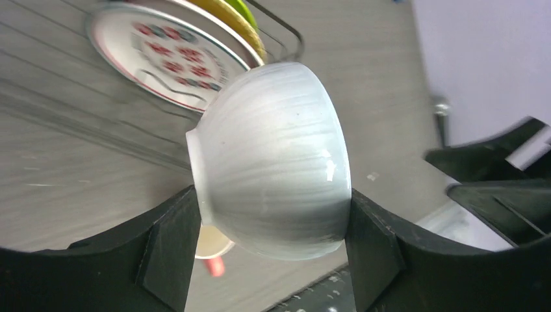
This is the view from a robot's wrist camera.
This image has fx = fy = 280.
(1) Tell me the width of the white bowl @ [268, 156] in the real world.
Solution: 2.7 inches
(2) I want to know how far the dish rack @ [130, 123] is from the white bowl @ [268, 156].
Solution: 13.6 inches
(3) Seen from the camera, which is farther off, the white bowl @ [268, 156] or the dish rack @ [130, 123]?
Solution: the dish rack
